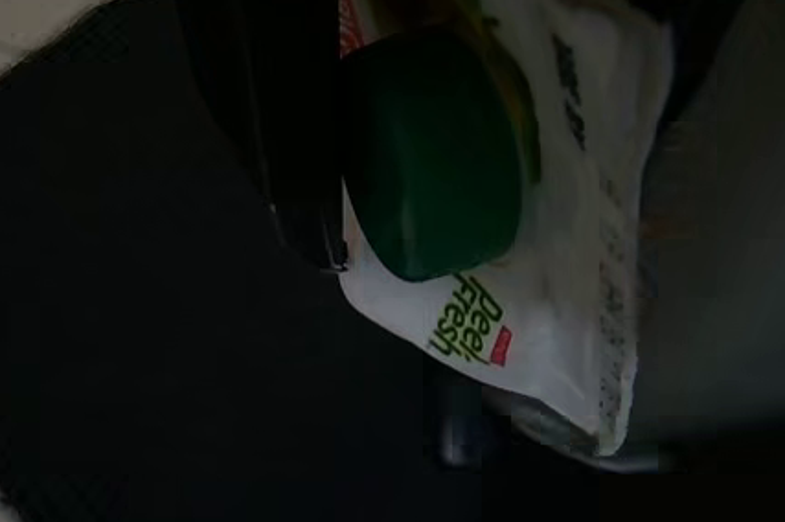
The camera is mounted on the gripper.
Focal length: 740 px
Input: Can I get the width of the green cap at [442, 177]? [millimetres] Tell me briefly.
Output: The width across the green cap at [442, 177] works out to 20 mm.
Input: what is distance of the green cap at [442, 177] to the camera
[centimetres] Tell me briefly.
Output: Relative to the camera, the green cap at [442, 177] sits at a depth of 7.6 cm.
